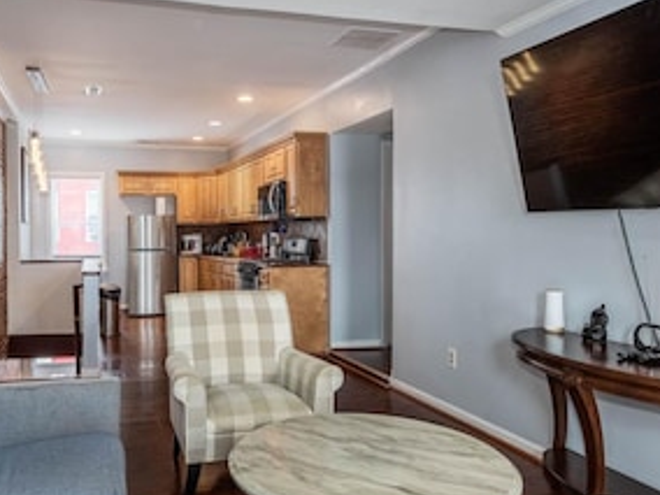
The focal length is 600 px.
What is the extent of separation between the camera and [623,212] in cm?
299

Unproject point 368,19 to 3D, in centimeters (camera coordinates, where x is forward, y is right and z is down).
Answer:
(323, 17, -122)

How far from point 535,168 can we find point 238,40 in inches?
85.7

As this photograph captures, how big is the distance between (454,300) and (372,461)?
234 centimetres

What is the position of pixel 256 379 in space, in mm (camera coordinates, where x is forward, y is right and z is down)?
(3125, -410, 695)

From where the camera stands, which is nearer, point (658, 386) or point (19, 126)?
point (658, 386)

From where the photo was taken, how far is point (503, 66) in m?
3.29

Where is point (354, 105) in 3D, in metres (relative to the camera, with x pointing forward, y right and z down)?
(5.36, 0.17, -1.26)

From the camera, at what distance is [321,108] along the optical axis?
594cm

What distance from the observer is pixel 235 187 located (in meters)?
7.57

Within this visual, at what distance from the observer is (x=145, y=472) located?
298 centimetres

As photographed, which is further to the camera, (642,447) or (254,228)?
(254,228)

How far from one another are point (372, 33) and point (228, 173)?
162 inches

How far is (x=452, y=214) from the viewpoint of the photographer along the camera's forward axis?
4129mm

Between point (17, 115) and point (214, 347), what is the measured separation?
4.66m

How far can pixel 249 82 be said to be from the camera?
5322 mm

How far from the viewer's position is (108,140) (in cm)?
819

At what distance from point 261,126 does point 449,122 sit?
3.76 metres

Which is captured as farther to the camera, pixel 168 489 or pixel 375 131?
pixel 375 131

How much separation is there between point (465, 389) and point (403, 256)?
115cm

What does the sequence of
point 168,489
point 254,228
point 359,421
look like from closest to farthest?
point 359,421 < point 168,489 < point 254,228

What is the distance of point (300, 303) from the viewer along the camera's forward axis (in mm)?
5683

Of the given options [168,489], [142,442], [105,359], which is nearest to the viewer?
[168,489]
